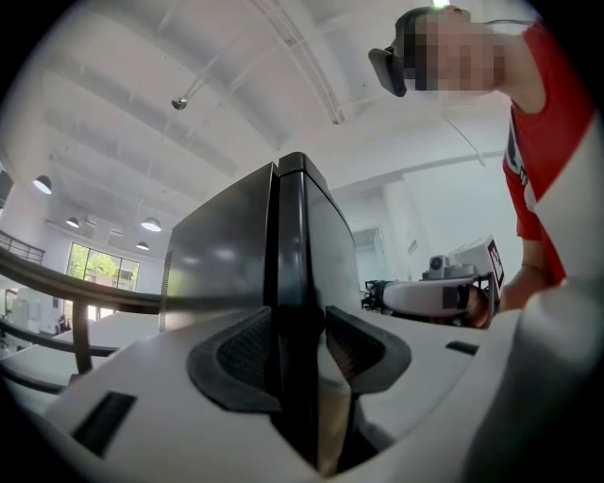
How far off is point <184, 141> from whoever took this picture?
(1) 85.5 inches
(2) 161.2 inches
1
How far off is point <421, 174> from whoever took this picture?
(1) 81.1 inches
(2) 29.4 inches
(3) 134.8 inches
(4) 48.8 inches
4
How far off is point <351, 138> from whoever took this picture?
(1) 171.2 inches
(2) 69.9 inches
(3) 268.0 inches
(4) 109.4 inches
2
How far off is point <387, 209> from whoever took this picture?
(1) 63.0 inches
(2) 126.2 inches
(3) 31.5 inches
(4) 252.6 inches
2
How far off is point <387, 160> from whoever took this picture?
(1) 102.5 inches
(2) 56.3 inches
2
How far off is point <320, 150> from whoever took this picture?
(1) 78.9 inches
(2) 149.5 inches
1
